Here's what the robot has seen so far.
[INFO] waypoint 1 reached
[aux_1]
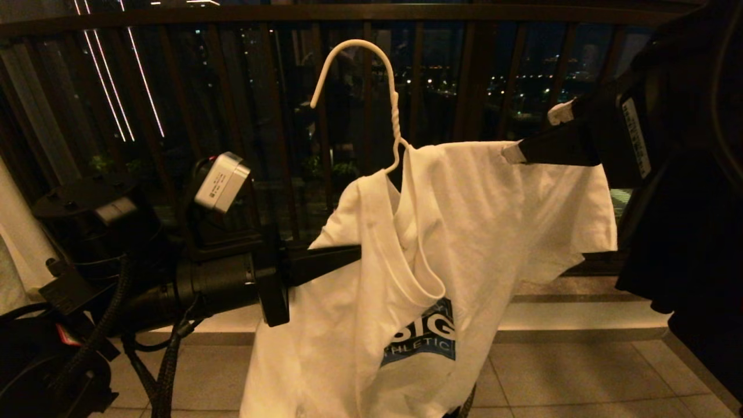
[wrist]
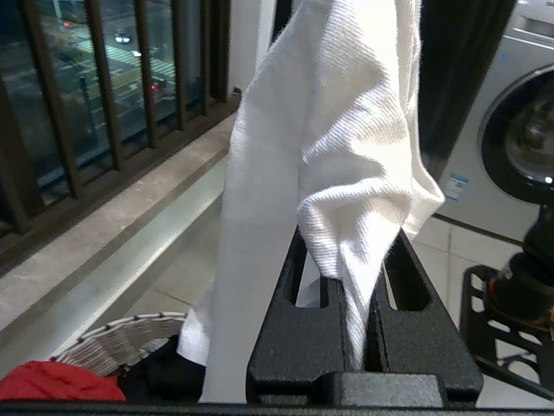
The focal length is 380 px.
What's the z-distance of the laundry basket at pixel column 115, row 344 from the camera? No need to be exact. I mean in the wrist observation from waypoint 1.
About 25 inches from the camera.

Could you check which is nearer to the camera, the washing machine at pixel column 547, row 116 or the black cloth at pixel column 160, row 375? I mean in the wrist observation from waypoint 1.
The black cloth, it seems.

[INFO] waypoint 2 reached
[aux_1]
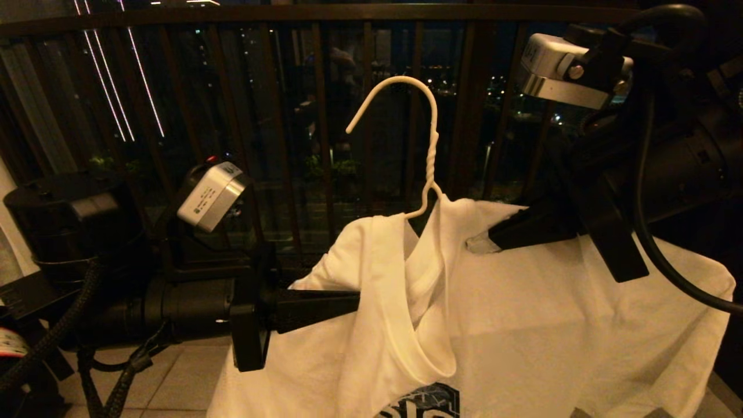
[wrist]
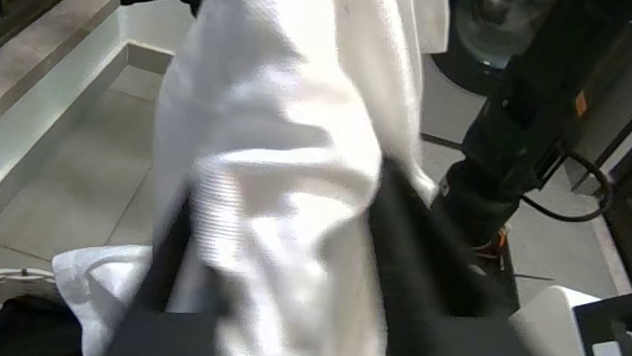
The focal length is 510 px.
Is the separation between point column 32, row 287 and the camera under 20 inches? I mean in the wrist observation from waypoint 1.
No

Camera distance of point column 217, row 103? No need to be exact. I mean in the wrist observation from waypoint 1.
I'd say 53 inches.

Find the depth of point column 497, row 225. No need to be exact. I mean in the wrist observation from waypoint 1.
Point column 497, row 225 sits about 55 inches away.

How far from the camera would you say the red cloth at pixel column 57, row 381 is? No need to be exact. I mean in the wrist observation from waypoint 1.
Maybe 20 inches.

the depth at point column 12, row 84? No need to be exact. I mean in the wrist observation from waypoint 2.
Its depth is about 36 inches.

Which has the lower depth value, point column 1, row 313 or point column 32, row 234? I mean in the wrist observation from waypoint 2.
Point column 1, row 313 is closest.

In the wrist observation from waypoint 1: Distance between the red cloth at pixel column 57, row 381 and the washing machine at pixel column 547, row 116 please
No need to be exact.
Roughly 55 inches in a straight line.

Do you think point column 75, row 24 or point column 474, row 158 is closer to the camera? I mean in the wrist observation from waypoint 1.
Point column 75, row 24 is nearer the lens.

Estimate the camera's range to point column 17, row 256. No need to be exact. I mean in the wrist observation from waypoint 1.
About 30 inches.

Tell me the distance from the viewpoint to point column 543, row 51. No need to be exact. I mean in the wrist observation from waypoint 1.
It's roughly 41 inches from the lens.

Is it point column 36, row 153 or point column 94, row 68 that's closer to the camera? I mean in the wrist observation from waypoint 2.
Looks like point column 36, row 153.

